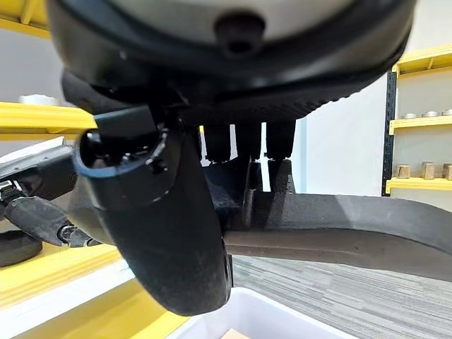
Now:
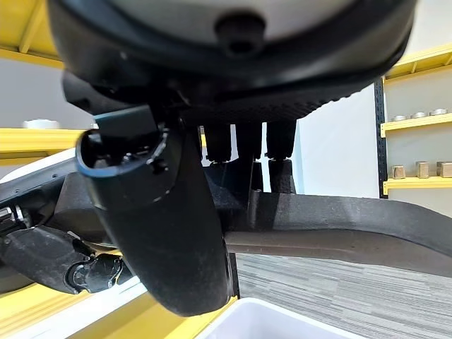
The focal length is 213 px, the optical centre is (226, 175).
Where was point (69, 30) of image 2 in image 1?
on the gripper
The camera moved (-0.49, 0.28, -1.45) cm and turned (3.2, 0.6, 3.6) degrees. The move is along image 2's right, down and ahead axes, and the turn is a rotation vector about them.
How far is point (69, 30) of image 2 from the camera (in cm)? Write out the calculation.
Same point in image 1: it moves with the camera, so can't triangulate
Depth: about 4.4 cm
